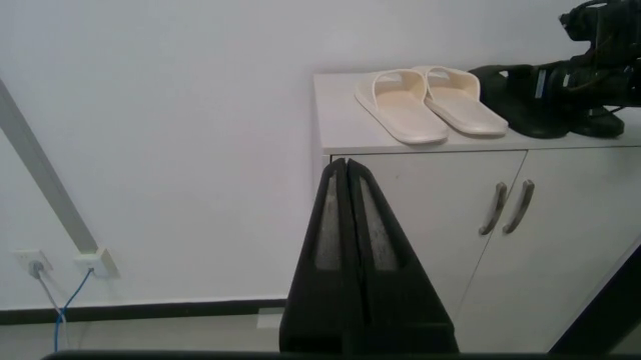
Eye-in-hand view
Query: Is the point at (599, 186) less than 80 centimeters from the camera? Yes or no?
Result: Yes
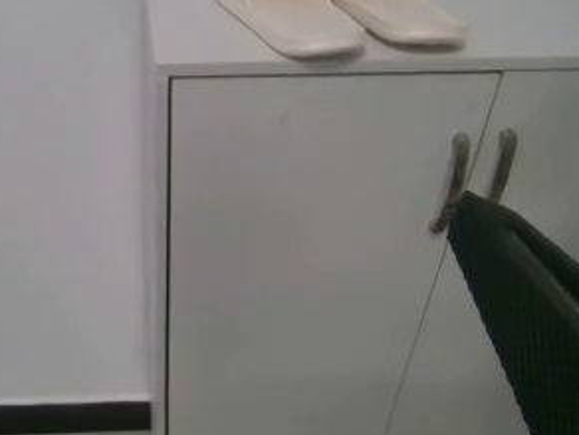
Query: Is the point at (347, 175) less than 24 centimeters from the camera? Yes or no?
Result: No
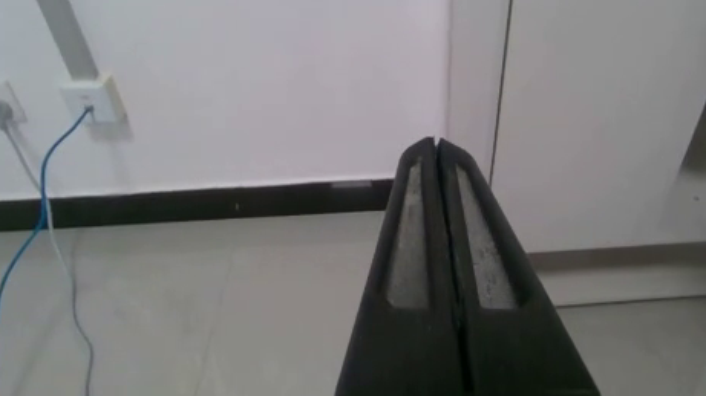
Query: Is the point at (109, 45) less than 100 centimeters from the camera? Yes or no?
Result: Yes
